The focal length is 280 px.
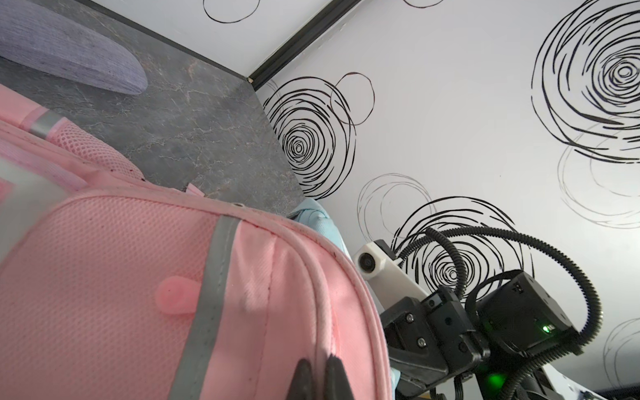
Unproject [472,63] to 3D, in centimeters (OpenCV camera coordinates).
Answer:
(33.9, -28.3, 62.4)

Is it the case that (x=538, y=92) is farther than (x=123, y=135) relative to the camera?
Yes

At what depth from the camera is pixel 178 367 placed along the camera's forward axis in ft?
0.347

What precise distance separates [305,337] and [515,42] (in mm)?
744

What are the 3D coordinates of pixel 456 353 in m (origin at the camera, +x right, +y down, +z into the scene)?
(0.110, 0.116, 0.216)

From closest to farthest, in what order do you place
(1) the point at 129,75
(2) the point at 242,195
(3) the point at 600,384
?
(1) the point at 129,75 → (2) the point at 242,195 → (3) the point at 600,384

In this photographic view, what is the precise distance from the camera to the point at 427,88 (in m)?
0.659

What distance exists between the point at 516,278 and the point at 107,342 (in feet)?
0.943

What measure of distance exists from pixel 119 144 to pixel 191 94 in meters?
0.199

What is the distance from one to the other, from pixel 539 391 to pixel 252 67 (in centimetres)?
81.3

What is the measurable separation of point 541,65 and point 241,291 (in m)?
0.739

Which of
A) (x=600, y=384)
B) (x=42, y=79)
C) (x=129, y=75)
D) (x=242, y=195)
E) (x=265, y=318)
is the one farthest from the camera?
(x=600, y=384)

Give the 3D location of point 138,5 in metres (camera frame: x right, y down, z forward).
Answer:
(-0.301, -0.301, 0.472)

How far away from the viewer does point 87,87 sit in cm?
33.8

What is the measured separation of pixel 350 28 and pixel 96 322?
767mm

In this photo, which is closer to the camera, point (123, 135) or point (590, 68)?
point (123, 135)

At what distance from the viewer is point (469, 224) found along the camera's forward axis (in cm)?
64.8

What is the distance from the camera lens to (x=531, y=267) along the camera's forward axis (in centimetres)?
61.1

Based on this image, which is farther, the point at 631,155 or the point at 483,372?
the point at 631,155

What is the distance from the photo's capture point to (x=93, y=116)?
32.7 cm

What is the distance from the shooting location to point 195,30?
1.862 ft

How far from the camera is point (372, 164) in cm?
71.8

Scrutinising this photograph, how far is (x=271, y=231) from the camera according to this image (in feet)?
0.401
